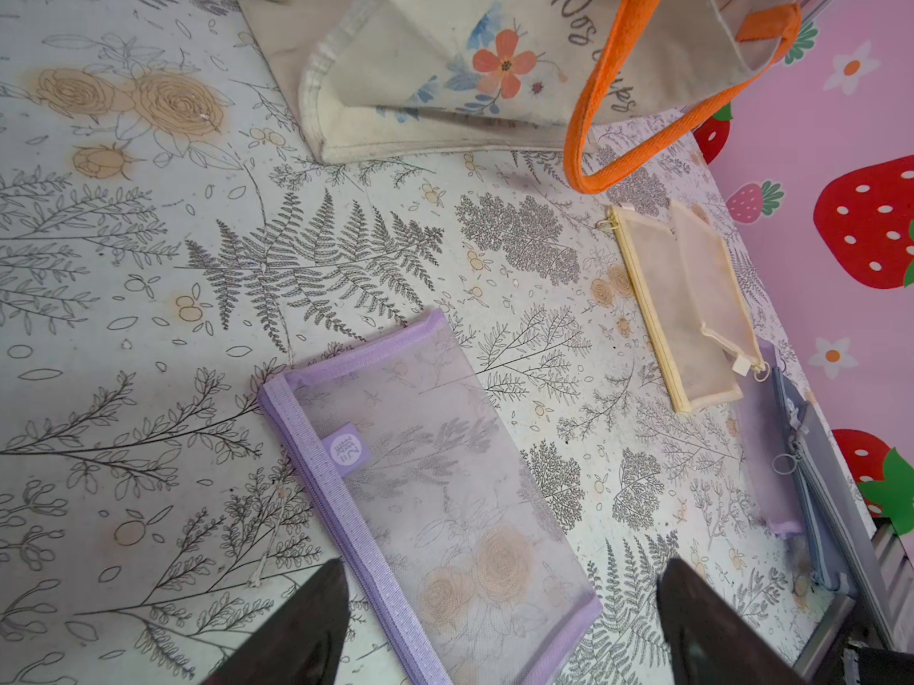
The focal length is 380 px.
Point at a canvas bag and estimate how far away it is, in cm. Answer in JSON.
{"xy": [399, 77], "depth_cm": 24.4}
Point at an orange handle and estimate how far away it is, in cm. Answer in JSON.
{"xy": [753, 27], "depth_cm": 26.5}
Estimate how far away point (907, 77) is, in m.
0.521
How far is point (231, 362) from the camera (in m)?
0.195
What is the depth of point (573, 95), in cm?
27.4
